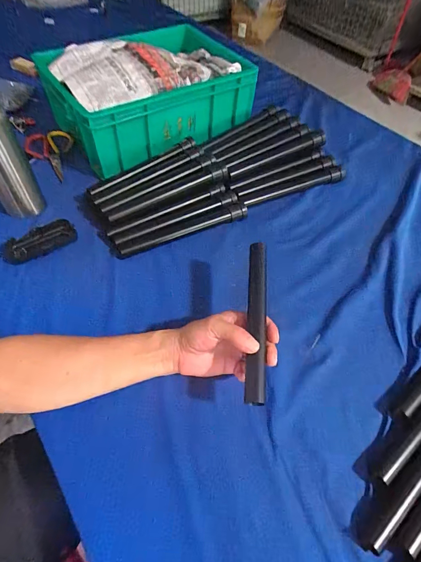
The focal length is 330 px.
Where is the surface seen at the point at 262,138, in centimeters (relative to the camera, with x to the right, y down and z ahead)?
(11.2, -30.9, 71.6)

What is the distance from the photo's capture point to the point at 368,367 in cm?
46.9

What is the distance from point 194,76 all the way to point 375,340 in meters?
0.61

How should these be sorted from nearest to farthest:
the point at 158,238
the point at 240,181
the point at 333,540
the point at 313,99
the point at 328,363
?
the point at 333,540 → the point at 328,363 → the point at 158,238 → the point at 240,181 → the point at 313,99

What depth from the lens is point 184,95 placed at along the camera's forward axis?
0.65m

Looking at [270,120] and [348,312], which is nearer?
[348,312]

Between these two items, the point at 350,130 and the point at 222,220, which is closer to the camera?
the point at 222,220

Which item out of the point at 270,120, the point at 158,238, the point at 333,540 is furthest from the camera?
the point at 270,120

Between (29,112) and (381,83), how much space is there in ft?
7.60

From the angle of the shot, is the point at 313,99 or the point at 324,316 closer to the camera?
the point at 324,316

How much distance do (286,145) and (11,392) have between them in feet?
2.17

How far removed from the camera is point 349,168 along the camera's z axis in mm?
721

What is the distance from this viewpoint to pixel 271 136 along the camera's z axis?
2.381ft

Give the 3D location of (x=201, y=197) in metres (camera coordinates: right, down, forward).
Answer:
(-0.017, -0.159, 0.628)

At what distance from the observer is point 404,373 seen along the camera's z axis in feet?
1.51

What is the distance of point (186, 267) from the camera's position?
0.58 m

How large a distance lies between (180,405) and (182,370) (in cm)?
4.4

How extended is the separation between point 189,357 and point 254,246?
180mm

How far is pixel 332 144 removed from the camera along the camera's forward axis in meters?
0.74

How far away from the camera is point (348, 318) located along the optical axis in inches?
20.62

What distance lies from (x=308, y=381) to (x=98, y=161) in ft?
1.79

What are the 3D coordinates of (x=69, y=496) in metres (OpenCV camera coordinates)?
(-0.161, 0.246, 0.377)

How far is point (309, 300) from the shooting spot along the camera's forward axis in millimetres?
539
